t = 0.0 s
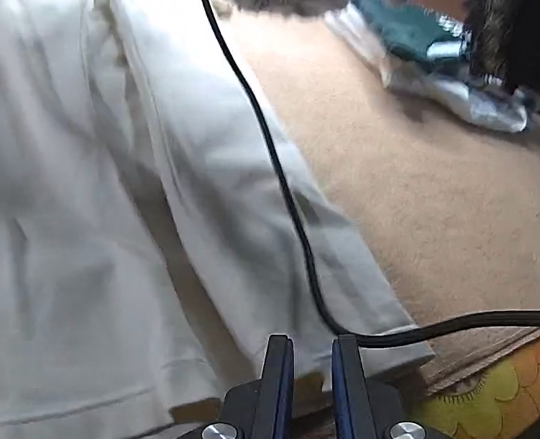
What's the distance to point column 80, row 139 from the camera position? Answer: 8.1 in
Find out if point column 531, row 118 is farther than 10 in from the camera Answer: Yes
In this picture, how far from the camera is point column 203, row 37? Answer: 13.1 in
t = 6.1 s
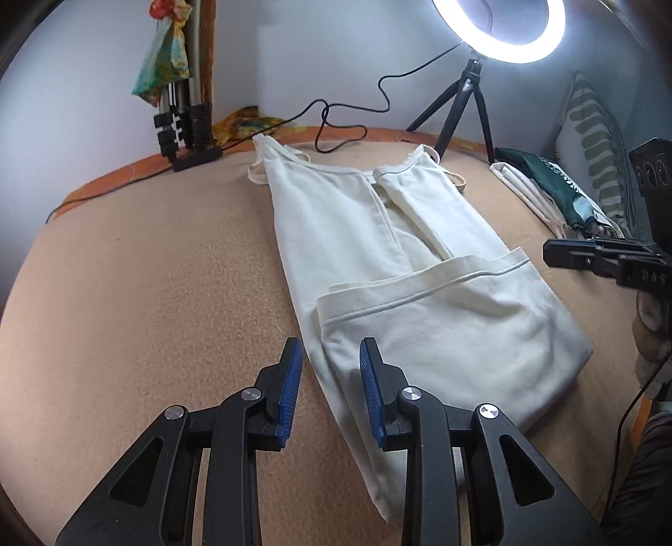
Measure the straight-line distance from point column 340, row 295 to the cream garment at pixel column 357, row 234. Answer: 2.6 in
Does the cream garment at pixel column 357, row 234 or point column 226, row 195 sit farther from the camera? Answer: Point column 226, row 195
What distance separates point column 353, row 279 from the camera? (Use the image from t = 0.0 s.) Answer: 7.8 in
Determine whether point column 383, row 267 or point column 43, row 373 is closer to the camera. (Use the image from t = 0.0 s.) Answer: Point column 43, row 373
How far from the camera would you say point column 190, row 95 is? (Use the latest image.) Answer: 9.2 in
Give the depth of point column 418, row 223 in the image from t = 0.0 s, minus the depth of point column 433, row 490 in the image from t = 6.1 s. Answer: 8.9 in
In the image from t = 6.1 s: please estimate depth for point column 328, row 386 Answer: 4.9 in
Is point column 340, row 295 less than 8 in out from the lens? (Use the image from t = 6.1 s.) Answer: Yes
